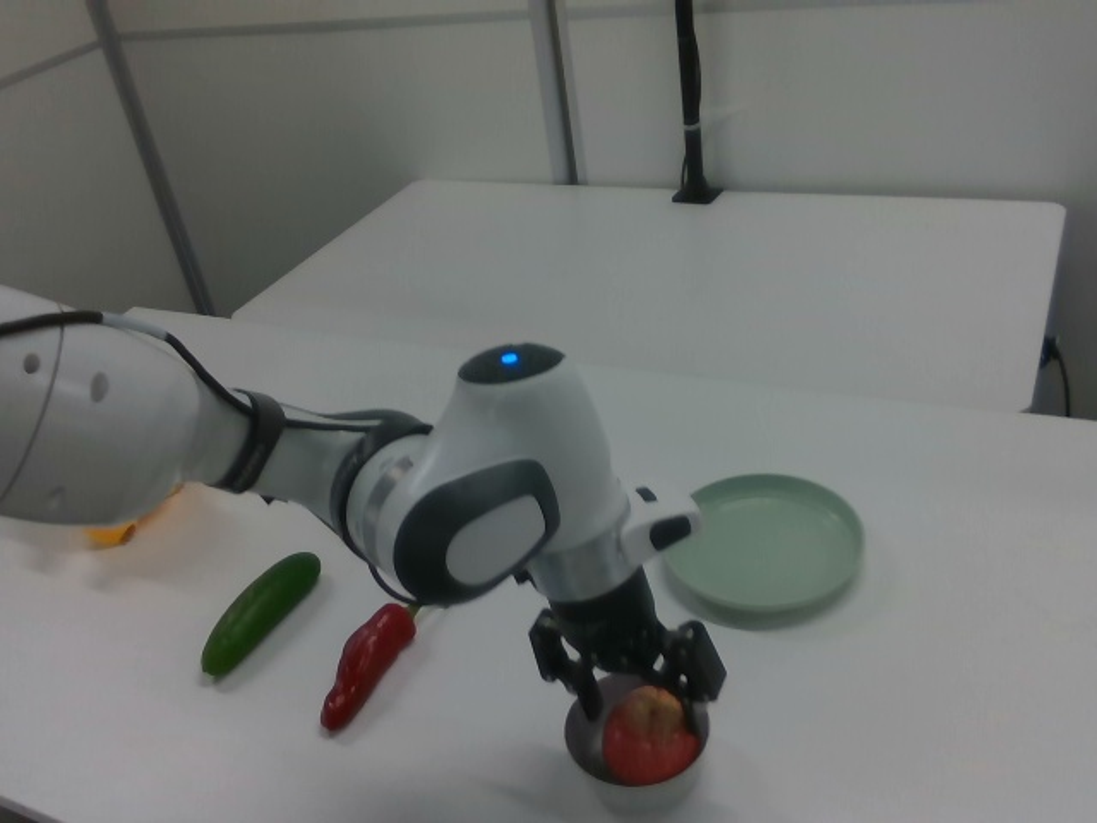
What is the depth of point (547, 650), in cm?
81.9
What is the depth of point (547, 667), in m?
0.831
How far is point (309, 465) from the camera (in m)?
0.694
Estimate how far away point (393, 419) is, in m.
0.725
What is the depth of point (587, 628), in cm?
74.2
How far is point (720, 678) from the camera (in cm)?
77.9
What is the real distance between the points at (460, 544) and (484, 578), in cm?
3.1
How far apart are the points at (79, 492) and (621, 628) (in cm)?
38.9
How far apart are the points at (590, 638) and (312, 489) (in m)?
0.224
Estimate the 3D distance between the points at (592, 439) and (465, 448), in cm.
8.9
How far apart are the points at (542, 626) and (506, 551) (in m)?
0.193
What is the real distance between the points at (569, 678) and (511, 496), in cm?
25.6
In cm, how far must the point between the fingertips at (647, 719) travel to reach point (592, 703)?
4.6
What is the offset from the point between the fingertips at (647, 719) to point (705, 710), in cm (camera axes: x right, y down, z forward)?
4.1, -1.9, -4.2
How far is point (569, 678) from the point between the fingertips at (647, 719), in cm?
7.2
